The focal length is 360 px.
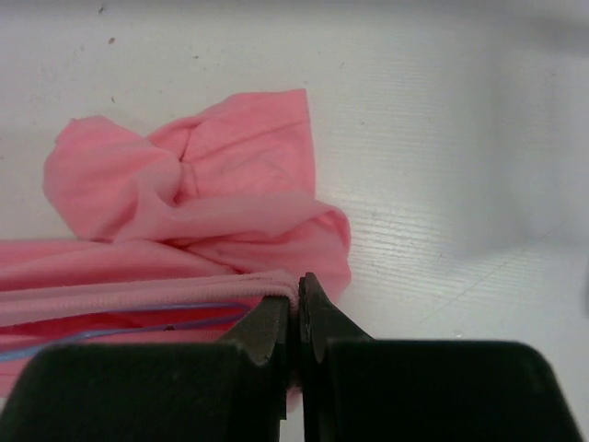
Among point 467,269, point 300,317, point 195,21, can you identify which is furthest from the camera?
point 195,21

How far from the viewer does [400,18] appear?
263 mm

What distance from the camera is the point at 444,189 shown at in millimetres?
254

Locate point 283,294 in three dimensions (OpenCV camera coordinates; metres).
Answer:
(-0.005, 0.022, 0.114)

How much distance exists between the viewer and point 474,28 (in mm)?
258

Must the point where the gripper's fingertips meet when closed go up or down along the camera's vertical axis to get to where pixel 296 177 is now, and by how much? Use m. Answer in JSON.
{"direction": "up", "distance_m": 0.056}

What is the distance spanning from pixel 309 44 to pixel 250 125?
7.7cm

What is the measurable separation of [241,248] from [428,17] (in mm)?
213

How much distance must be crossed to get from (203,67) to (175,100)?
0.109 feet

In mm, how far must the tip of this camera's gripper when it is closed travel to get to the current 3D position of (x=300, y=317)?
51

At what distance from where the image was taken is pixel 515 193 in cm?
25.0

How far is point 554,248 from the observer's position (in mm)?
246

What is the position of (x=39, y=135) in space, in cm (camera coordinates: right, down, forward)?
(-20.4, -6.9, 28.0)

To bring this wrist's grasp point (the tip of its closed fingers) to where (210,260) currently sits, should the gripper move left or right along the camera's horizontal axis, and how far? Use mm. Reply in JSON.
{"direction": "left", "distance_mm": 56}

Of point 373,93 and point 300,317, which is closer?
point 300,317

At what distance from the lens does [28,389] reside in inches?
1.25

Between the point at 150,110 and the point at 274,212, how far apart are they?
131 mm

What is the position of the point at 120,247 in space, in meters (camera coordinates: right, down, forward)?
(-0.111, 0.015, 0.224)

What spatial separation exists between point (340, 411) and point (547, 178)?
0.279 metres

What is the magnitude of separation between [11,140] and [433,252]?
33.3cm

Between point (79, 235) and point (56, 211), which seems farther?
point (56, 211)

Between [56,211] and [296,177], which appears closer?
[296,177]

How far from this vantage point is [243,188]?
251mm

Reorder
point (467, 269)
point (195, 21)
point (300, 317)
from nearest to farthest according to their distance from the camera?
point (300, 317), point (467, 269), point (195, 21)

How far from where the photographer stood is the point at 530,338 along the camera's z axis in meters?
0.244

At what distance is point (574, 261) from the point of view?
245mm

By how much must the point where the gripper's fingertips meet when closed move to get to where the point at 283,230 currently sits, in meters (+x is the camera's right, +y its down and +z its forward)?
(-0.008, -0.019, 0.088)
